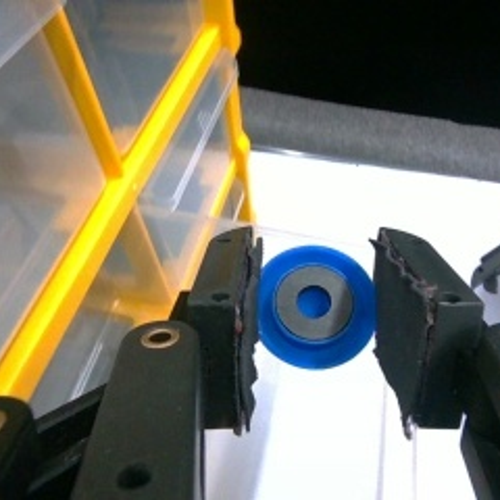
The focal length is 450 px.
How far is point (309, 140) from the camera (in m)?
1.395
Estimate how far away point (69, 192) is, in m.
0.154
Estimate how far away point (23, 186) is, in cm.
13.3
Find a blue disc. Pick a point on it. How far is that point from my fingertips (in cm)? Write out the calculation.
Where the fingertips would meet: pixel (311, 280), depth ≈ 11.4 cm
Blue disc: pixel (323, 353), depth ≈ 8.8 cm
Ahead = object depth − fingertip depth = 8.8 − 11.4 = -2.6 cm
Right of the fingertips ≈ 0.0 cm
Down from the fingertips ≈ 1.2 cm
Distance = √(ahead² + right² + down²) = √((-2.6)² + 0.0² + 1.2²) = 2.9 cm
